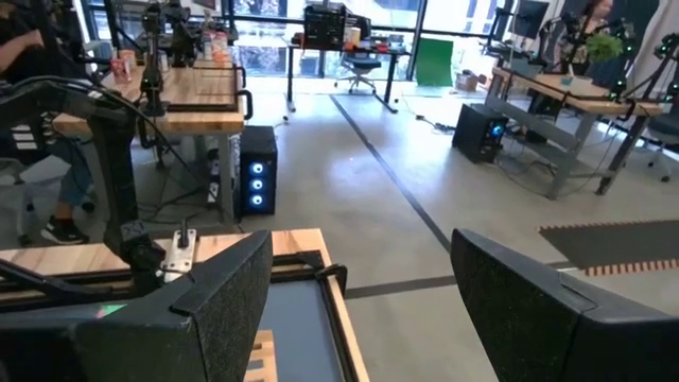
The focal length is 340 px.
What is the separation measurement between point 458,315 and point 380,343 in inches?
20.15

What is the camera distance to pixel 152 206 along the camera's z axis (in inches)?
88.79

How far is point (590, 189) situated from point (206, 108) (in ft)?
12.55

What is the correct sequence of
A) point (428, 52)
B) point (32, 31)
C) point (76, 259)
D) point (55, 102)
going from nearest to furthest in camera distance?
point (55, 102) → point (76, 259) → point (32, 31) → point (428, 52)

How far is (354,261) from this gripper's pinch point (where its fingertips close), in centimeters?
216.9

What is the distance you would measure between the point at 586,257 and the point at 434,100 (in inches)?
135.56

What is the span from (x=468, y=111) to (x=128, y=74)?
3.35 meters

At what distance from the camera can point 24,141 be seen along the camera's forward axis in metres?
1.65

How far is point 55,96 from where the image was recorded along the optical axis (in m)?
0.48

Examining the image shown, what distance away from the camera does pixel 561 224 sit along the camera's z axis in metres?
2.92

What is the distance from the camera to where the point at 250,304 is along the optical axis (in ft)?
0.28

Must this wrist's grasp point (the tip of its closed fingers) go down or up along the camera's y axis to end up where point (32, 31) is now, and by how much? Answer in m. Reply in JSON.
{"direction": "up", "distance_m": 0.711}

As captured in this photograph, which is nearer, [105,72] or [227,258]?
[227,258]

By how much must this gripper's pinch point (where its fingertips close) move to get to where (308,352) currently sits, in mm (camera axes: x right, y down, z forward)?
(-63, 293, 564)

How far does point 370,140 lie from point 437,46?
2.00 metres

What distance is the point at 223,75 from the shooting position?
2331 millimetres

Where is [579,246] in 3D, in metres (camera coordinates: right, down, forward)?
(1.893, 0.419, 2.656)

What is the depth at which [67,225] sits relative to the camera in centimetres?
189.8

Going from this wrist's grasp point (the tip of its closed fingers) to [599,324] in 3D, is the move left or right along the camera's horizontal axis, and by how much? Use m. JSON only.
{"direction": "right", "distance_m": 0.032}

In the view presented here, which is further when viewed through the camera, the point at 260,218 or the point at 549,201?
the point at 549,201

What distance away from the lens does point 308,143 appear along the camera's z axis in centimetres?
382.8

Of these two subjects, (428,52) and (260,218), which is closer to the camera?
(260,218)

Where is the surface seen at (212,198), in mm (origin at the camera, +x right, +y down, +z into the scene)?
(-815, 43, 2305)

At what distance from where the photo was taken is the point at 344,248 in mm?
2328

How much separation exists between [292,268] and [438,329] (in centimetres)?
127.3

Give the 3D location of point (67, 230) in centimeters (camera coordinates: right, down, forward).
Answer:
(-149.1, 21.3, 191.0)

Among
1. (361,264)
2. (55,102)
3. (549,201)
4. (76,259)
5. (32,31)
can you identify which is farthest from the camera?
(549,201)
